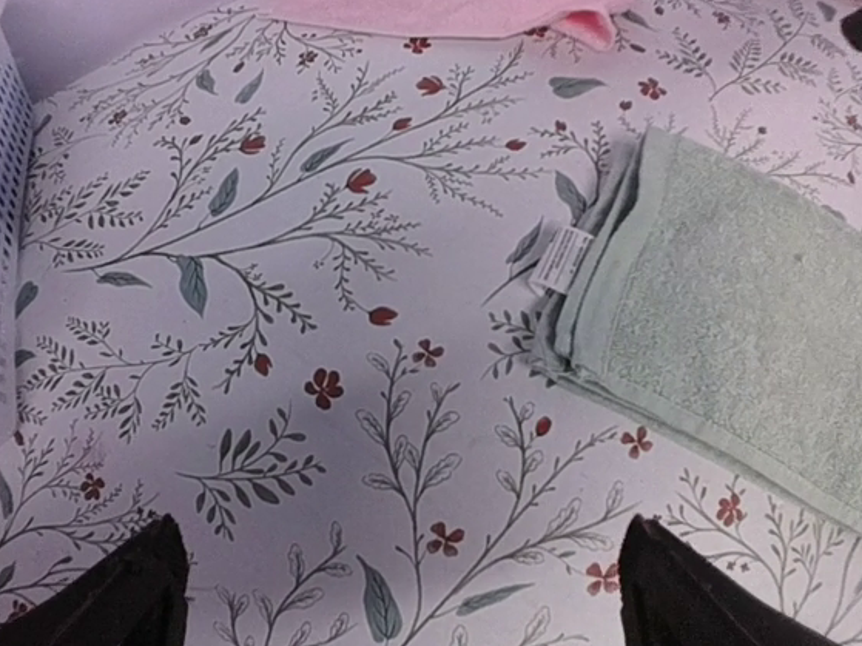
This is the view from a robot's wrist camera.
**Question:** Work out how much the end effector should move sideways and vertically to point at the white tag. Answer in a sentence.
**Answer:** Translate 7.2 centimeters to the right and 0.6 centimeters up.

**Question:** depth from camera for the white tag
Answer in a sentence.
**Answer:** The camera is 22.1 centimeters from the white tag.

